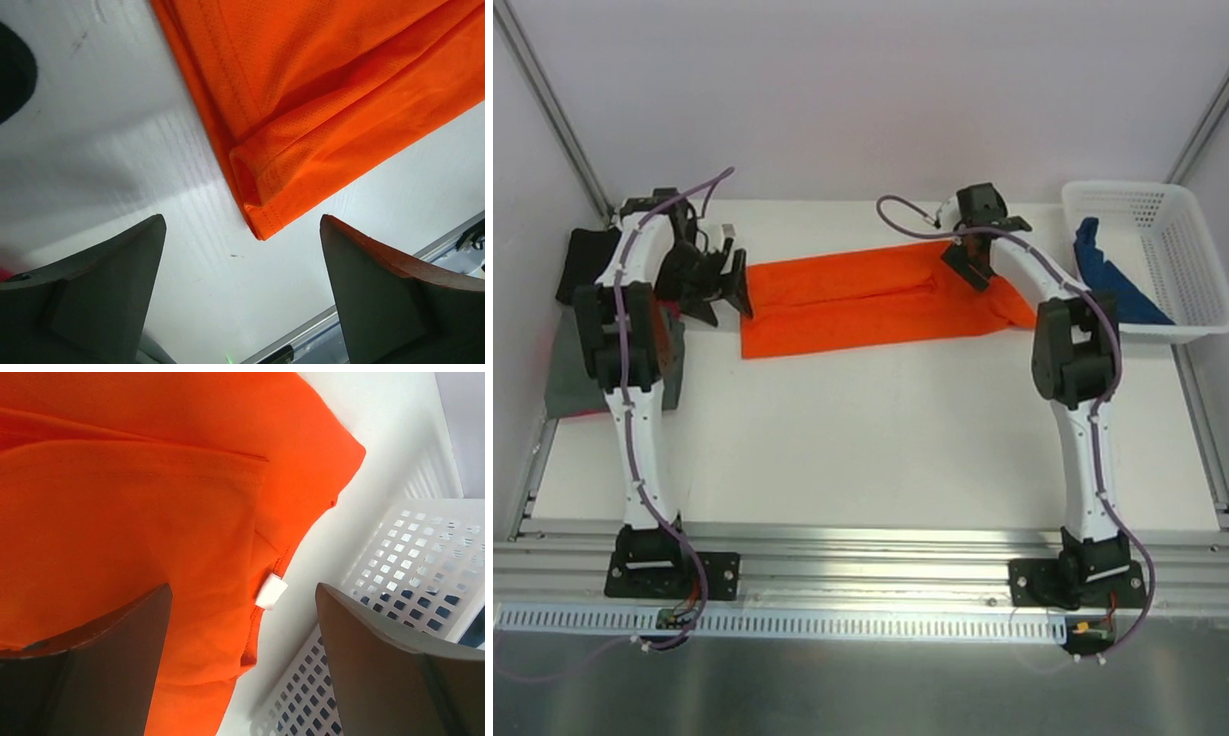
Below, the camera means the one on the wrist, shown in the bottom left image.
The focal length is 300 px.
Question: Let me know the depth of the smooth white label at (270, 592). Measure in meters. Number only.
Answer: 0.222

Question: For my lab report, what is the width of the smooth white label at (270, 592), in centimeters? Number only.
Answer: 2.6

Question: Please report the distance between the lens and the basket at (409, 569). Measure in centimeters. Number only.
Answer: 23.5

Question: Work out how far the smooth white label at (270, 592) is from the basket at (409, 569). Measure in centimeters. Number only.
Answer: 11.5

